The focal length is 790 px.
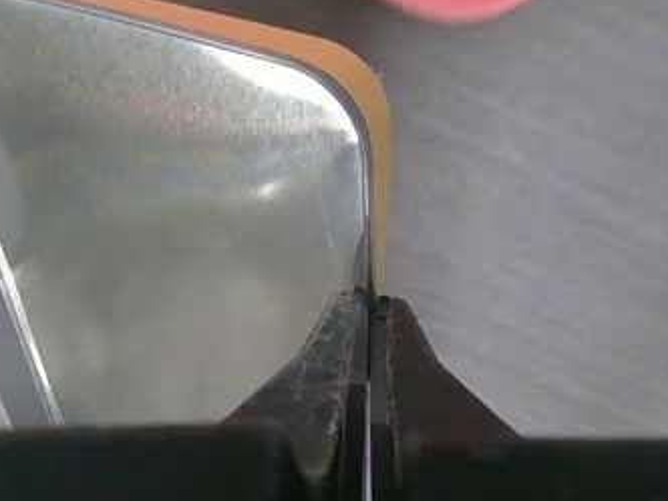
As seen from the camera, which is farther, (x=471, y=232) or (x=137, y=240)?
(x=471, y=232)

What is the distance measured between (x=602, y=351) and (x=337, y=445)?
0.219 meters

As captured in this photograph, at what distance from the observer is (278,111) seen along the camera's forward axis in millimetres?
135

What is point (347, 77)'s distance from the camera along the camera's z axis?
0.118 m

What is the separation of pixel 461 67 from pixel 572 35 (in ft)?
0.110

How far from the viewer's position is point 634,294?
261 millimetres

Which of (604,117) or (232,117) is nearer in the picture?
(232,117)

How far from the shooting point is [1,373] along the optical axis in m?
0.226

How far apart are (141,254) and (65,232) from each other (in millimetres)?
21

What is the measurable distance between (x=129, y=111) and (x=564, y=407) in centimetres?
19.8

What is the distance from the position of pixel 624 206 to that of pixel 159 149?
0.155 m

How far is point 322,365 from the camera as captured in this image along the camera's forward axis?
0.341 feet

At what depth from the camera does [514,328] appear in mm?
272

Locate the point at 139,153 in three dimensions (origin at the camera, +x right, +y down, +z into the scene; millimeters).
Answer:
(-40, -20, 165)

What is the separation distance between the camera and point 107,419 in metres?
0.240

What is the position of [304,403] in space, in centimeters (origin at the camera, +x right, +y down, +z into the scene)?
(-0.3, 1.7, 9.1)

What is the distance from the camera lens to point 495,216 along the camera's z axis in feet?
0.829

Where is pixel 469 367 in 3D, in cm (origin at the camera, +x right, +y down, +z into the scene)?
(4.9, 4.1, 28.1)

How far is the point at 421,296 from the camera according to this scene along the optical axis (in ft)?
0.883

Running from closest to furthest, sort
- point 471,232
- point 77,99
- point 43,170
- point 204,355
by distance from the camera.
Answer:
point 77,99, point 43,170, point 204,355, point 471,232

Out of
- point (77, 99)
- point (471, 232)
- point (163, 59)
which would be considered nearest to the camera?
point (163, 59)

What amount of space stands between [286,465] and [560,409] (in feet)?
0.867

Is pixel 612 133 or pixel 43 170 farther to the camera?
pixel 612 133
